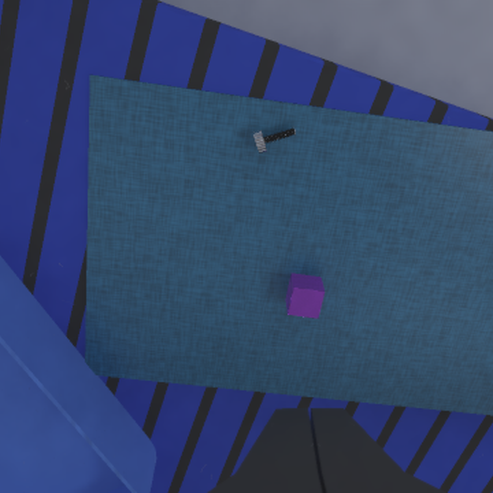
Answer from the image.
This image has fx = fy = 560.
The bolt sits 0.27 m from the gripper's fingertips.
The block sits 0.28 m from the gripper's fingertips.
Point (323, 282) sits 0.30 m from the gripper's fingertips.
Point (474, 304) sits 0.35 m from the gripper's fingertips.
